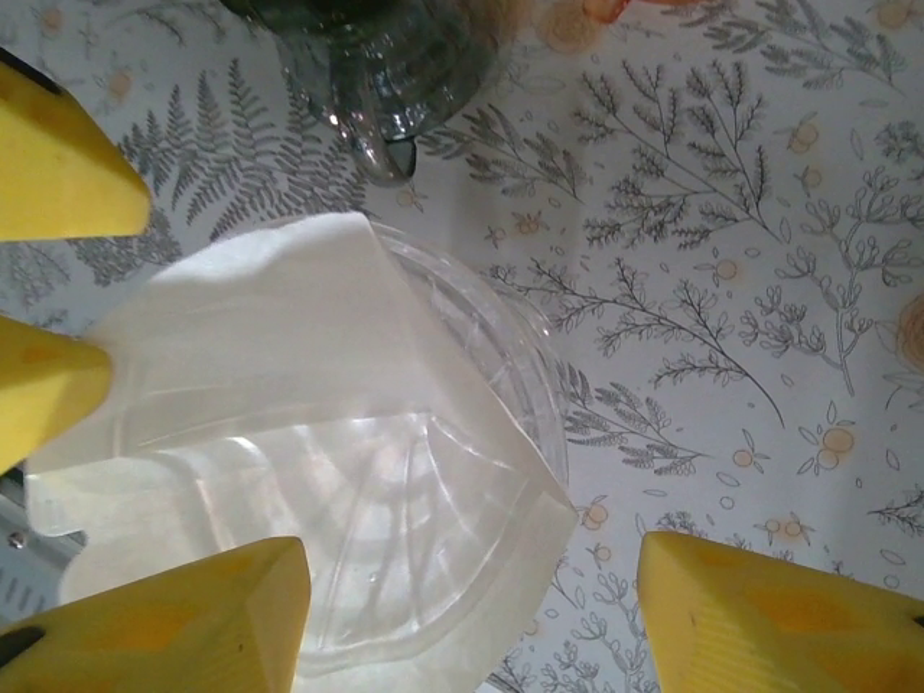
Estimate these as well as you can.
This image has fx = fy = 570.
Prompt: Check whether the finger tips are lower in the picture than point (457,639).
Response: No.

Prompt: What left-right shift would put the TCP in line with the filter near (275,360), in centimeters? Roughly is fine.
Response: Left by 5 centimeters.

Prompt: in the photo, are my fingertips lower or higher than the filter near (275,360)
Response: Lower.

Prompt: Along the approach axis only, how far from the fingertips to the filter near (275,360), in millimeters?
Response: 47 millimeters.

